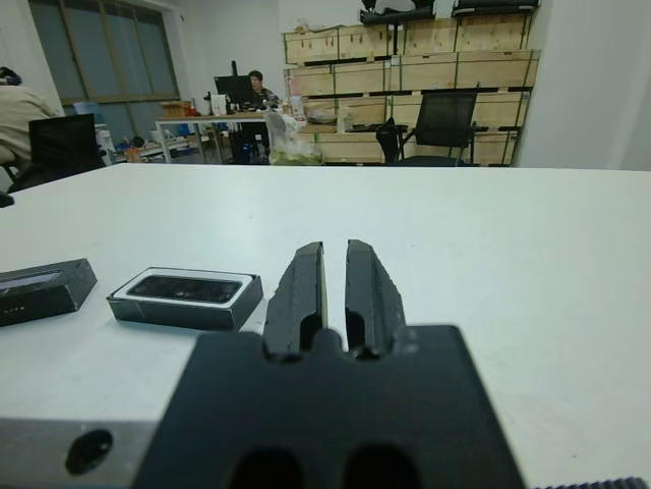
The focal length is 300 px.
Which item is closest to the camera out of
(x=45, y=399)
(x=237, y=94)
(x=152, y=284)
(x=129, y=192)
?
(x=45, y=399)

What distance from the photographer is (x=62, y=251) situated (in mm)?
368

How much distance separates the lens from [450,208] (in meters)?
0.442

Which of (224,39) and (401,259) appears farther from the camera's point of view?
(224,39)

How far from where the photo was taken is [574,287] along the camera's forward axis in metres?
0.255

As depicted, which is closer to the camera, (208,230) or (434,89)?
(208,230)

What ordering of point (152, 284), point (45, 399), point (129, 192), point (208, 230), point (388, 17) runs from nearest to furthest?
point (45, 399) < point (152, 284) < point (208, 230) < point (129, 192) < point (388, 17)

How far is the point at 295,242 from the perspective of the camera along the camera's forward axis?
1.176ft

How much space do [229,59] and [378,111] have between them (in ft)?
8.764

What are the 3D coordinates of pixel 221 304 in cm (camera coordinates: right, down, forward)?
(-8.3, 3.1, 21.7)

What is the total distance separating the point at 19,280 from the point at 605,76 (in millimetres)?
2784

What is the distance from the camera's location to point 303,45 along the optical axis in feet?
9.185

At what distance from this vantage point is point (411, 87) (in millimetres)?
2617

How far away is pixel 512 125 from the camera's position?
8.276 feet

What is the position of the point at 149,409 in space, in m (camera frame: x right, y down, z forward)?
(-0.105, 0.083, 0.169)

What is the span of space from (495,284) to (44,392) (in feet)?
1.103

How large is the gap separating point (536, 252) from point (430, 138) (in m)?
2.309

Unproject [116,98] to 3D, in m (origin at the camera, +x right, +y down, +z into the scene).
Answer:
(-2.999, -2.228, 4.072)

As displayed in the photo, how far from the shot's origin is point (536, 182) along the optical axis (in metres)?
0.540

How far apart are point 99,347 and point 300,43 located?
333.2 centimetres

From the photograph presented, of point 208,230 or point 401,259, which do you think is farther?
point 208,230

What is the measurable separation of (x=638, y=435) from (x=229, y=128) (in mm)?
4314

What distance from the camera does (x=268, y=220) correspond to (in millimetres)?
430
